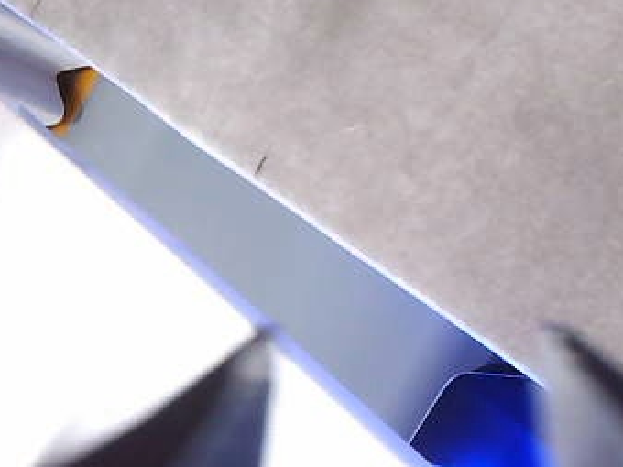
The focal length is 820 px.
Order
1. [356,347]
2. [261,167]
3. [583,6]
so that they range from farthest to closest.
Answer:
[356,347], [261,167], [583,6]

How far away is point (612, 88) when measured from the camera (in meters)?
0.285

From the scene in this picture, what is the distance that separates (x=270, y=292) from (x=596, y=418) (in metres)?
1.228

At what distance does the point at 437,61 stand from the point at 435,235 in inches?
2.92

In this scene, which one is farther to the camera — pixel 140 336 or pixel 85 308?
pixel 85 308

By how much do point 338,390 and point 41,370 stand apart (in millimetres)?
174

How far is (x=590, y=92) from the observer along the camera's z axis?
0.951 feet

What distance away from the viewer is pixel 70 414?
0.414 metres

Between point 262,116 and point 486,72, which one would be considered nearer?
point 486,72

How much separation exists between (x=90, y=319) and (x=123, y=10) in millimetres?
172

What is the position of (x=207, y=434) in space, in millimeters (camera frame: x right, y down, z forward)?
(-10, 21, 89)

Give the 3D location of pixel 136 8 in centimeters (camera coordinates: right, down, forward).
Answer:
(-9.5, -12.4, 46.2)

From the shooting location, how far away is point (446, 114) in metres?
0.326

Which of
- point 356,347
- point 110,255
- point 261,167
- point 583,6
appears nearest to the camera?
point 583,6

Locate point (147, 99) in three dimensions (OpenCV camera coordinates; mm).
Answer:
(-84, -70, 440)

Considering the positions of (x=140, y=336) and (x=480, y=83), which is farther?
(x=140, y=336)

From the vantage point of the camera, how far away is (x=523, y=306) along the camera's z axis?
0.946 feet

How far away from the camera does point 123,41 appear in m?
0.461

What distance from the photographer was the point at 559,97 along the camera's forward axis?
29.7 centimetres

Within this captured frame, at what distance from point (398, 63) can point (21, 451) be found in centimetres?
26.2

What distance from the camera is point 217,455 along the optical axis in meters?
0.091

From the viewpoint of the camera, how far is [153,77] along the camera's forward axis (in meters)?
0.440

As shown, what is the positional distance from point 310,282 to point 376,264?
94.7cm
